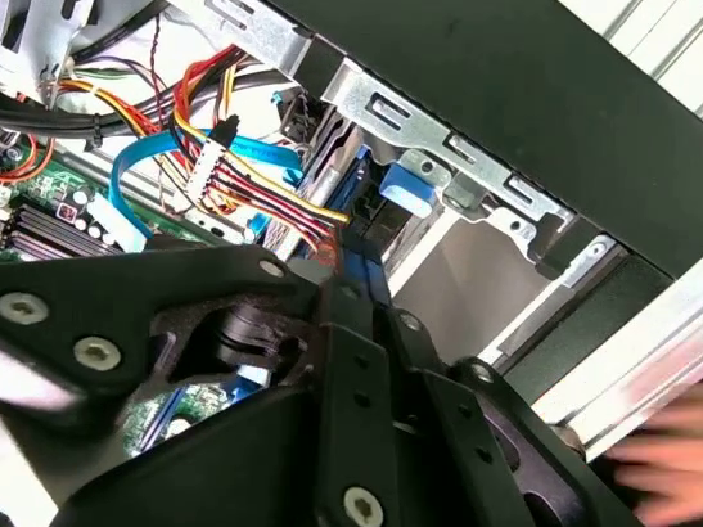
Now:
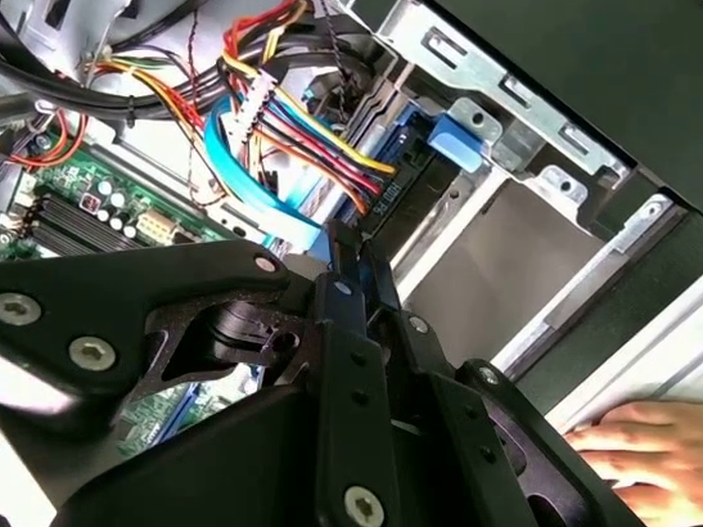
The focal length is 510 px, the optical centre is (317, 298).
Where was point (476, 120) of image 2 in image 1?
[425, 168]
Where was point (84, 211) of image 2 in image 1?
[61, 220]
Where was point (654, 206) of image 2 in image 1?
[598, 246]
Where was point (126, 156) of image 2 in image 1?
[99, 162]
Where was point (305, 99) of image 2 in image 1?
[274, 103]
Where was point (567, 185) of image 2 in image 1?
[516, 224]
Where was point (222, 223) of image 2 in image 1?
[200, 224]
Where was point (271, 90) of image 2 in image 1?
[221, 156]
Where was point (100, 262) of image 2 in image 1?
on the gripper
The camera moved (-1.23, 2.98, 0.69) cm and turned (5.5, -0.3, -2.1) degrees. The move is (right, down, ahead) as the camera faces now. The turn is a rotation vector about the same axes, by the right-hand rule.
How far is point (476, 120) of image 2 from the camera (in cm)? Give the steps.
In image 1: (425, 168)
Lens distortion: small
Without the rotation = (425, 168) rotated by (-5.5, 0.3, 2.1) degrees = (429, 223)
Parallax in y = 223 − 120 = 103 px
Pixels from centre = 223 − 298 = -75 px
Depth = (focal length × move down − pixels from centre × move ahead) / parallax = (510 × 2.98 − (-75) × 0.69) / 103 = (1519.8 − (-51.75)) / 103 = 1571.55 / 103 = 15.3 cm
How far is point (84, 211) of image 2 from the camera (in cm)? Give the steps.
In image 1: (61, 220)
Lens distortion: small
Without the rotation = (61, 220) rotated by (-5.5, 0.3, 2.1) degrees = (69, 261)
Parallax in y = 261 − 211 = 50 px
Pixels from centre = 261 − 298 = -37 px
Depth = (focal length × move down − pixels from centre × move ahead) / parallax = (510 × 2.98 − (-37) × 0.69) / 50 = (1519.8 − (-25.53)) / 50 = 1545.33 / 50 = 30.9 cm
